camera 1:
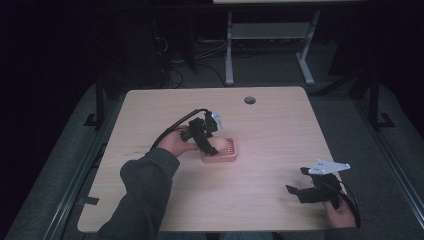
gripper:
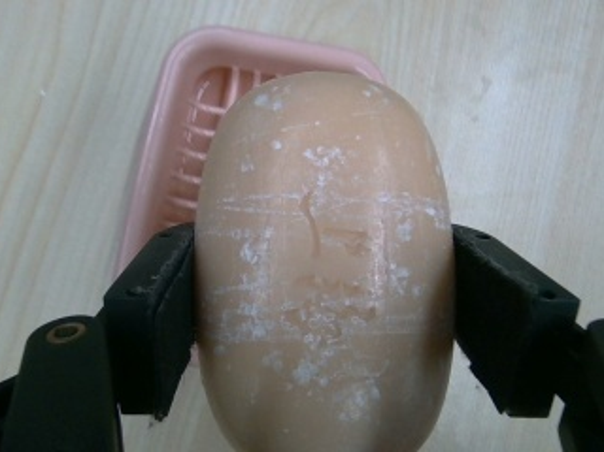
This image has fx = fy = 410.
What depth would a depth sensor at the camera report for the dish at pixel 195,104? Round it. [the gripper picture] 16 cm.
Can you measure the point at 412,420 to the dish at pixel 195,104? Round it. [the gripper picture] 13 cm.
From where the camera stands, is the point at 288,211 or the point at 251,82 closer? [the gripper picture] The point at 288,211.
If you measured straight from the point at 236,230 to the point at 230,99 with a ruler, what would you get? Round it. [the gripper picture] 10 cm.
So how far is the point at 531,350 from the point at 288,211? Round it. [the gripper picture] 5 cm.
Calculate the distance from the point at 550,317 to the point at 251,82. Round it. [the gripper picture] 14 cm.
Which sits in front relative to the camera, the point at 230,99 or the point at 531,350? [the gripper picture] The point at 531,350.
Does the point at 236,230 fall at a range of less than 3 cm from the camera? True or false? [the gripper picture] False.
